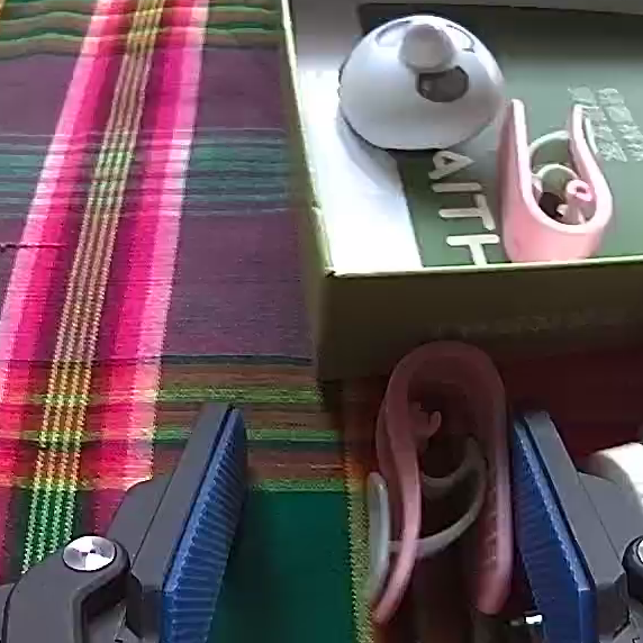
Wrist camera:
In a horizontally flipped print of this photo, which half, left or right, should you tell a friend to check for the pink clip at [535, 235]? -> Left.
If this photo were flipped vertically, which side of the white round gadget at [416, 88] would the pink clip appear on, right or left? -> Right.
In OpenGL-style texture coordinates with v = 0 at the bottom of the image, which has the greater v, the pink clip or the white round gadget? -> The white round gadget.
